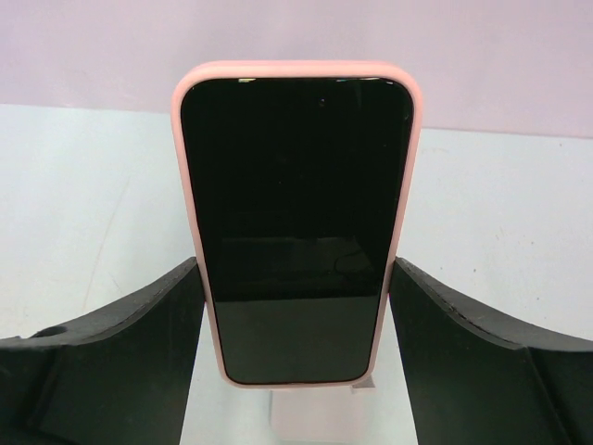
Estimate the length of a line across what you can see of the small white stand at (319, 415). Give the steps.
Actual span ≈ 6.9 cm
Opposite edges: (271, 422), (365, 409)
Span in the image = √((365 − 271)² + (422 − 409)²) = 95 px
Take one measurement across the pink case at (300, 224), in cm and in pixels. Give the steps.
Actual span ≈ 7.5 cm
Opposite edges: (190, 224), (401, 224)
Span in the image = 401 − 190 = 211 px
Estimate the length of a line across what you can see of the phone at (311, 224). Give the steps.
Actual span ≈ 7.5 cm
Opposite edges: (190, 224), (400, 224)
Span in the image = 400 − 190 = 210 px
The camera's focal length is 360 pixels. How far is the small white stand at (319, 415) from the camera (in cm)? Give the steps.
Depth = focal length × actual span / span in the image = 360 × 6.9 / 95 = 26.1 cm
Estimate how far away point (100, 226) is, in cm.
33.5
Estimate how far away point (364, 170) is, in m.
0.118
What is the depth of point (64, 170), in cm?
36.7
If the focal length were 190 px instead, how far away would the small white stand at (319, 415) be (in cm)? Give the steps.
Depth = focal length × actual span / span in the image = 190 × 6.9 / 95 = 13.8 cm
